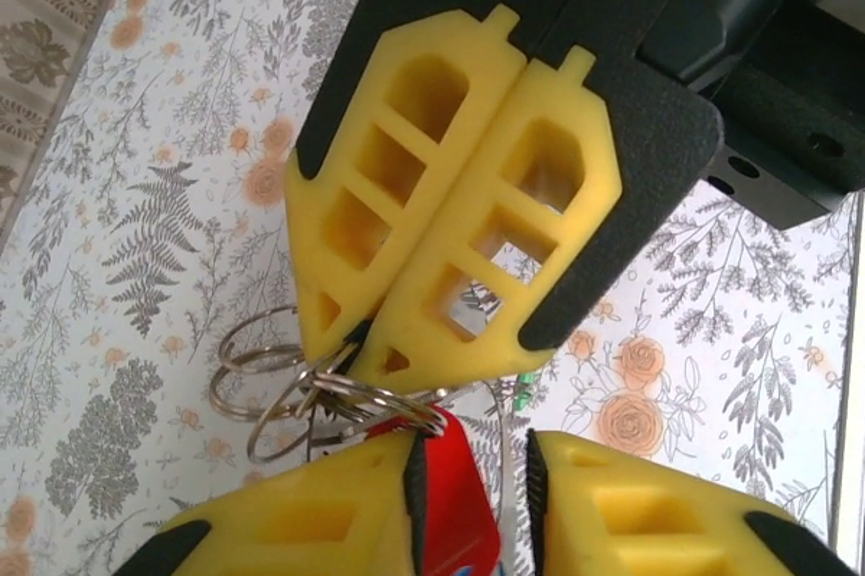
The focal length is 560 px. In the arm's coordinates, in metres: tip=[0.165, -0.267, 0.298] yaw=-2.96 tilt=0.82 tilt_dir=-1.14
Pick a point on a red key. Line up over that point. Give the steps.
Red key: at (454, 517)
Spot straight below the gripper: (594, 448)
Error right in the image ≈ -0.007 m
Error up in the image ≈ -0.011 m
Image right, in the arm's axes = (cos(yaw), sin(yaw)) = (cos(-2.96), sin(-2.96)) = (-0.984, -0.181)
Image up, in the arm's axes = (-sin(yaw), cos(yaw)) = (0.181, -0.984)
Move = error right · image right + error up · image up = -0.007 · (-0.984, -0.181) + (-0.011) · (0.181, -0.984) = (0.005, 0.012) m
Target = tip + move = (0.165, -0.267) + (0.005, 0.012) = (0.170, -0.255) m
Distance to move = √(0.005² + 0.012²) = 0.013 m
Lined up already (within 0.02 m)? 0.013 < 0.02, so yes
